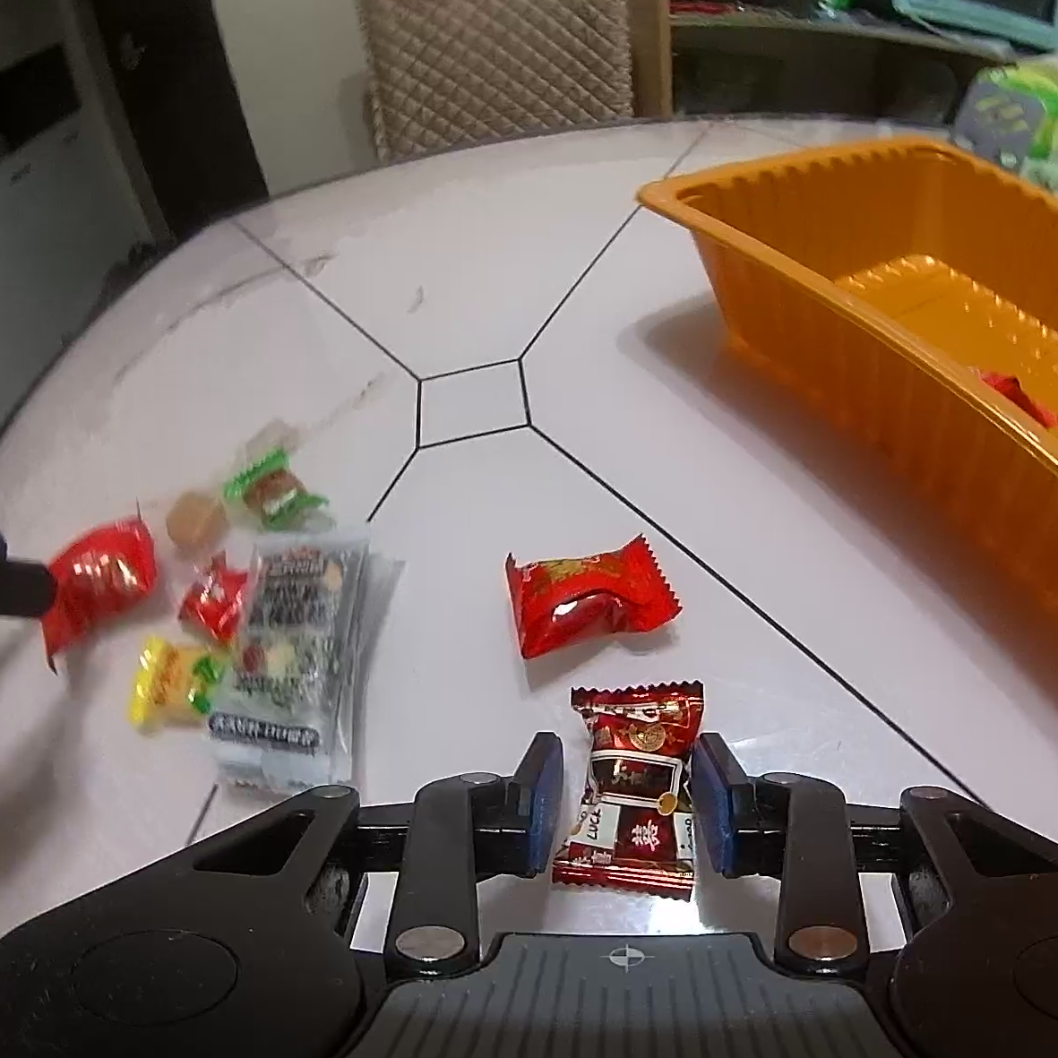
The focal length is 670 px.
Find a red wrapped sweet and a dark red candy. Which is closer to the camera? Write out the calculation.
Red wrapped sweet: pixel (588, 597), depth ≈ 18.4 cm
Dark red candy: pixel (634, 790), depth ≈ 14.3 cm
Depths: 14.3 < 18.4
Closer to the camera: dark red candy
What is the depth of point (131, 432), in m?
0.282
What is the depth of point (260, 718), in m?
0.163
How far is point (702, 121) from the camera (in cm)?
47.9
